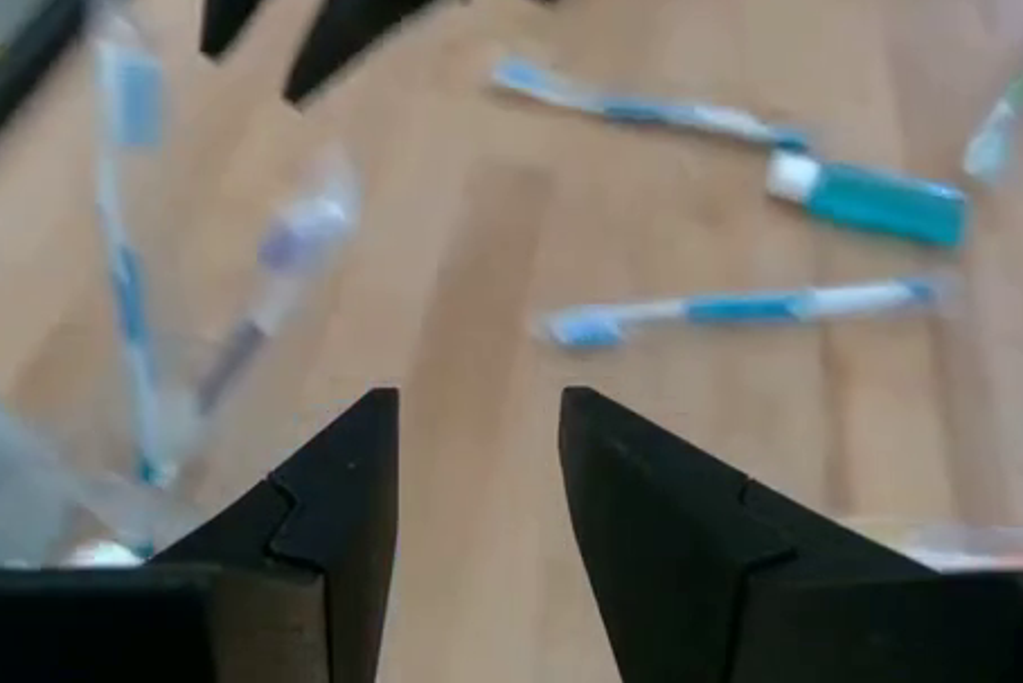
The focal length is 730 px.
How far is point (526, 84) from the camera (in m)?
0.456
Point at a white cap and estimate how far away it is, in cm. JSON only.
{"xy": [794, 172], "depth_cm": 38.3}
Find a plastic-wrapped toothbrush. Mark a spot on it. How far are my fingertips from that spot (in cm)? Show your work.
Where the fingertips would meet: pixel (474, 412), depth ≈ 11.0 cm
Plastic-wrapped toothbrush: pixel (519, 75), depth ≈ 46.1 cm
Forward = object depth - fingertip depth = 46.1 - 11.0 = 35.1 cm
Right of the fingertips ≈ 6.1 cm
Down from the fingertips ≈ -15.1 cm
Total distance = √(forward² + right² + down²) = √(35.1² + 6.1² + (-15.1)²) = 38.7 cm
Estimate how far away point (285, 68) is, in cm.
48.2
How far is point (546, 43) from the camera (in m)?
0.479
